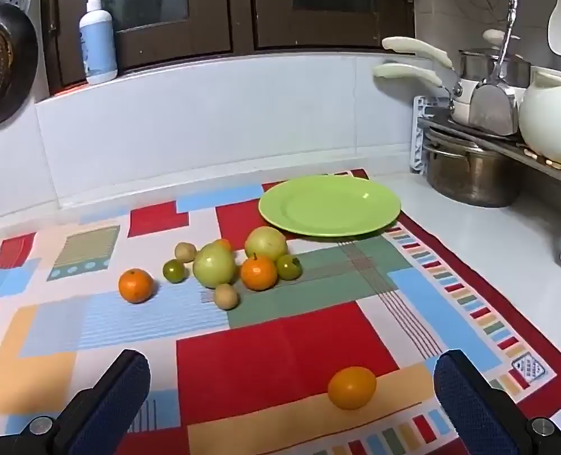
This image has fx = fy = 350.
Query: Could you tell me how far apart the surface at column 530, row 28 and the surface at column 349, row 363 really are? I need it in inches. Format: JSON
Result: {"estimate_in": 27.5}
Query: how far away is the surface at column 349, row 363 from the camera in this shot
I need it in inches. Format: JSON
Result: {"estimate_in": 11.0}
Query: How far does the surface at column 530, row 28 lie from the point of view of this shot? I need it in inches. Format: JSON
Result: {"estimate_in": 18.2}
